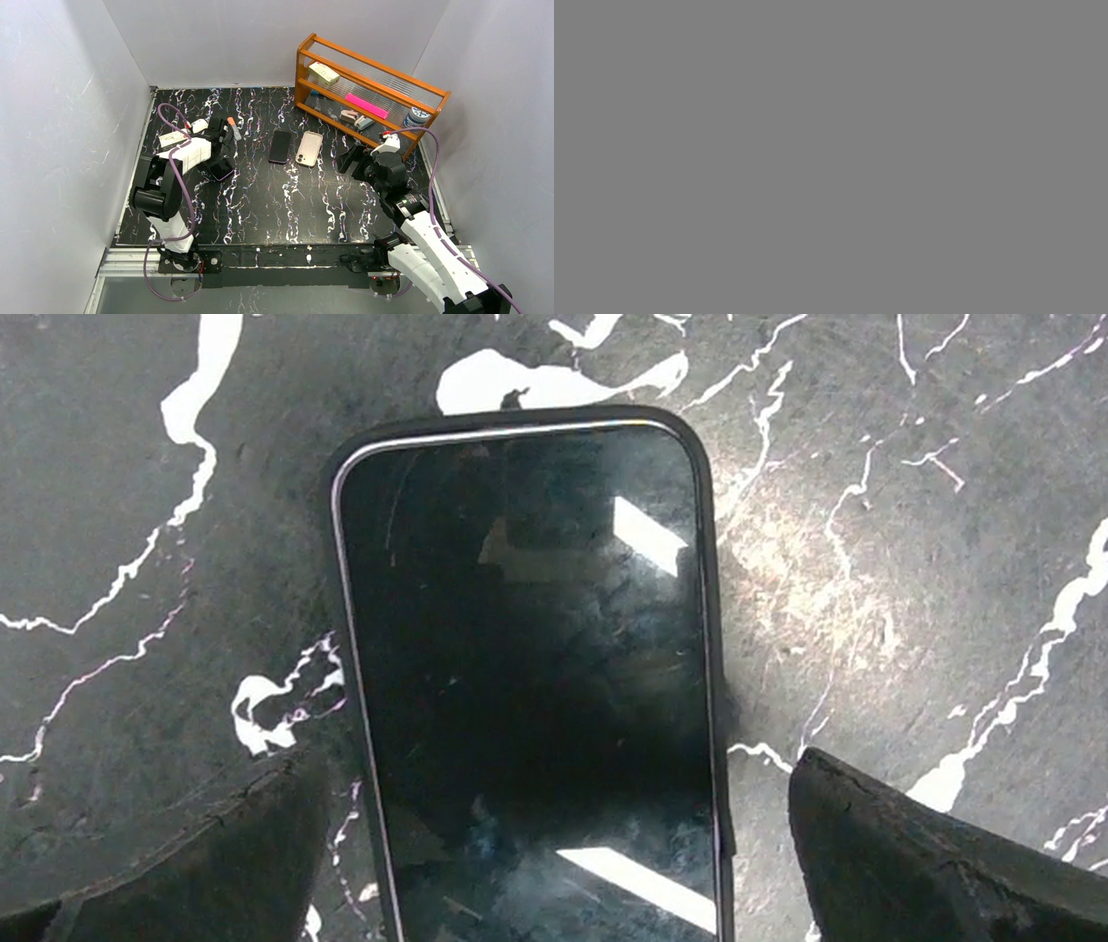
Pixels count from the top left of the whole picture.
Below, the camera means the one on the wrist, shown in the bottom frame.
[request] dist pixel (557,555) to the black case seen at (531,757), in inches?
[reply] Roughly 1.6 in.
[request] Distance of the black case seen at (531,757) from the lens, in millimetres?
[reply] Approximately 154 mm.
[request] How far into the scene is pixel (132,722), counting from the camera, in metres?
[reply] The camera is 0.166 m from pixel (132,722).
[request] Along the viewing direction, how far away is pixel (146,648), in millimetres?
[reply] Somewhere near 163 mm.
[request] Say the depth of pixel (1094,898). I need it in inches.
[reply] That's 3.0 in.
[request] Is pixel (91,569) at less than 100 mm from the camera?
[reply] No.
